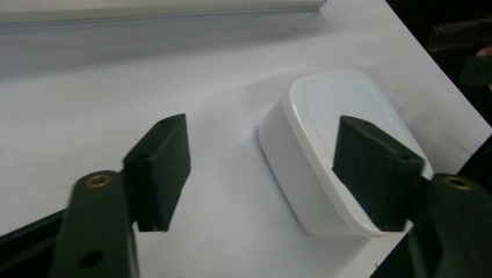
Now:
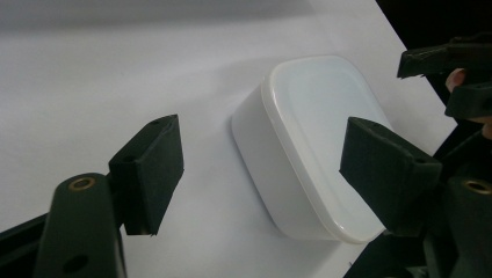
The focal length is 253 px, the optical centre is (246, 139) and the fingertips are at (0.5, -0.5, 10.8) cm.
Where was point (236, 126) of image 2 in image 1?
[262, 136]
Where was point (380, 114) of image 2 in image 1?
[398, 123]
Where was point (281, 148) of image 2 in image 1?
[302, 152]
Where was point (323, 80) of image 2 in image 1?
[339, 92]
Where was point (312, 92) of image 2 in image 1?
[329, 102]
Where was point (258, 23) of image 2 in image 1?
[279, 44]
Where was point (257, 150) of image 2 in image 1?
[281, 155]
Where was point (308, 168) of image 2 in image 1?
[326, 169]
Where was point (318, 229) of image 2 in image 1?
[340, 225]
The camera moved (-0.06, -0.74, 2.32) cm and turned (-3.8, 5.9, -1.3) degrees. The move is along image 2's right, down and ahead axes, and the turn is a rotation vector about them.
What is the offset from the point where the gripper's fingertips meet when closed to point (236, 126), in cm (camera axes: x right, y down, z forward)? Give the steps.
Same point in image 1: (262, 136)
Lens distortion: small
Without the rotation = (262, 136) rotated by (3.8, -5.9, 1.3) degrees = (236, 119)
Parallax in y = 119 - 126 = -7 px, too small to triangulate
Depth by eye ~ 18.7 cm
Right of the camera = (x - centre x) * depth / focal length = (236 - 246) * 18.7 / 253 = -0.7 cm
Down from the camera = (y - centre y) * depth / focal length = (126 - 139) * 18.7 / 253 = -1.0 cm
From the fingertips = (right, down, depth) - fingertips = (-0.7, -1.0, 18.7) - (0.5, -0.5, 10.8) = (-1.2, -0.5, 7.9) cm
Between the fingers? no
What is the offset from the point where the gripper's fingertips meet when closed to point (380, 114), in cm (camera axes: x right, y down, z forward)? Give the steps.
Same point in image 1: (398, 123)
Lens distortion: small
Without the rotation = (398, 123) rotated by (3.8, -5.9, 1.3) degrees = (366, 110)
Parallax in x = 366 - 380 = -14 px
Pixels from centre = 366 - 246 = 120 px
Depth = (focal length * move right - pixels from centre * move ahead) / parallax = (253 * (-0.06) - 120 * 2.32) / (-14) = (-15.18 - 278.4) / (-14) = -293.58 / (-14) = 21.0 cm
Right of the camera = (x - centre x) * depth / focal length = (380 - 246) * 21.0 / 253 = 11.1 cm
Down from the camera = (y - centre y) * depth / focal length = (114 - 139) * 21.0 / 253 = -2.1 cm
From the fingertips = (right, down, depth) - fingertips = (11.1, -2.1, 21.0) - (0.5, -0.5, 10.8) = (10.6, -1.6, 10.2) cm
Between the fingers? no
